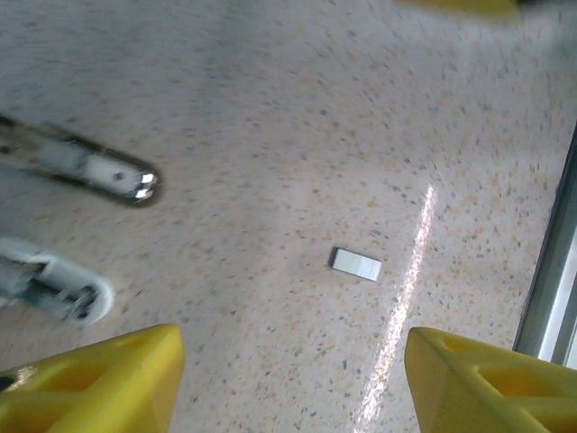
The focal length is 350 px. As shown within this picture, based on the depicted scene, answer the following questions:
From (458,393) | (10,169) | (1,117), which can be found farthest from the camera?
(10,169)

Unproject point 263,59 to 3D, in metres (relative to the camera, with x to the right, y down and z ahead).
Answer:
(-0.014, -0.092, 0.205)

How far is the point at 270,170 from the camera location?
0.204 metres

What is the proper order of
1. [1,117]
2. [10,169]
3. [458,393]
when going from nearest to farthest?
[458,393] < [1,117] < [10,169]

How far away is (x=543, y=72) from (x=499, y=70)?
2.8 centimetres

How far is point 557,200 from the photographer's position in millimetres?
213

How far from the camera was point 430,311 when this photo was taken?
208 millimetres

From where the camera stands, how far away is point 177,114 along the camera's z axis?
0.659ft

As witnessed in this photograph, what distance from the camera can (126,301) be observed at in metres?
0.198

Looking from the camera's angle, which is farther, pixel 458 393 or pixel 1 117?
pixel 1 117

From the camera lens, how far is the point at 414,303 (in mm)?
208

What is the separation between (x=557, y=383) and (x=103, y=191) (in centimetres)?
20.6

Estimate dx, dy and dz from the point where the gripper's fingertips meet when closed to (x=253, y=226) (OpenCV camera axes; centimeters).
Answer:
(-2.1, -2.8, 11.0)

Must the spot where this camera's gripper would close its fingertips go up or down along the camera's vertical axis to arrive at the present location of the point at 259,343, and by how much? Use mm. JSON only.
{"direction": "down", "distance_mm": 39}

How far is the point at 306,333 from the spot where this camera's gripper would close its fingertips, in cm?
11.6

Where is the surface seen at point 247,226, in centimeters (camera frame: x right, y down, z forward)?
(-2.4, 0.6, 20.3)

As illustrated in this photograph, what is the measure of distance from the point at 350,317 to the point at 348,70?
14.5 cm

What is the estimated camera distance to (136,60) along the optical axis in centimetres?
20.0

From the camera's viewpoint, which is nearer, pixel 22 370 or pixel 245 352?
pixel 22 370

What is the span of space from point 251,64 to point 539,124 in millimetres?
180

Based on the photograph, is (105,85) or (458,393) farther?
(105,85)

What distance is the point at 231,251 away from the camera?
20.2 centimetres

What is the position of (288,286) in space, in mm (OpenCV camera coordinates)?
(0, 41, 204)

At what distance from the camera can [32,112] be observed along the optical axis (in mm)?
196

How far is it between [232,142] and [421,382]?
159 millimetres

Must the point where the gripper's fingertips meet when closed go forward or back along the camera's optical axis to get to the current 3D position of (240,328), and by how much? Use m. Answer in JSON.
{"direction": "forward", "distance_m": 0.108}

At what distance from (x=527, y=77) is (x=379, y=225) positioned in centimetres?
13.2
